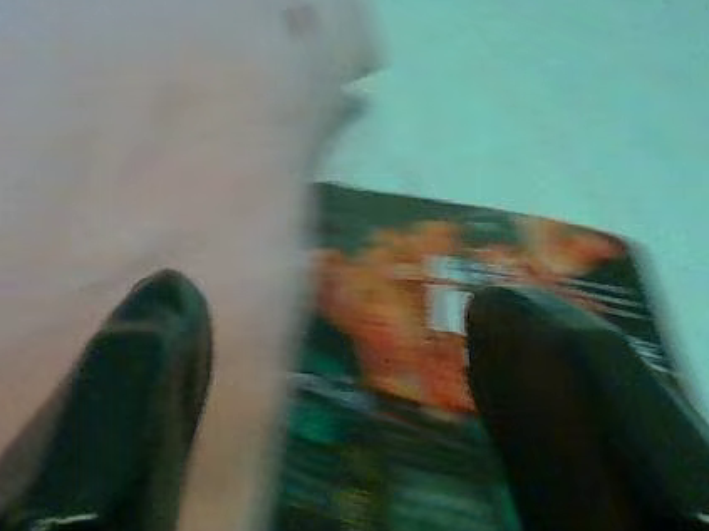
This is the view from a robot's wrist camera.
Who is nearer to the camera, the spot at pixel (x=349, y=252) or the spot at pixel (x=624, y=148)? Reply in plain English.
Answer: In this photo, of the spot at pixel (x=349, y=252) and the spot at pixel (x=624, y=148), the one closer to the camera is the spot at pixel (x=349, y=252).
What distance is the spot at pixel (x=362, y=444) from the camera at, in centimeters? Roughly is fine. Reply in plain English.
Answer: From the lens, the spot at pixel (x=362, y=444) is about 19 centimetres away.
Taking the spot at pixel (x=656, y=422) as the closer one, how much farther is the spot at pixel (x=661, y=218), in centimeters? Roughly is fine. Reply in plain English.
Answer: The depth of the spot at pixel (x=661, y=218) minus the depth of the spot at pixel (x=656, y=422) comes out to 29 centimetres.
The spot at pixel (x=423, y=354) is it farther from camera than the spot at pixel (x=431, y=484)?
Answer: yes
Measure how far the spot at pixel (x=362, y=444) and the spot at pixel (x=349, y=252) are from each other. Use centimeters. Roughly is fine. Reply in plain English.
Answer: The distance separating the spot at pixel (x=362, y=444) and the spot at pixel (x=349, y=252) is roughly 9 centimetres.
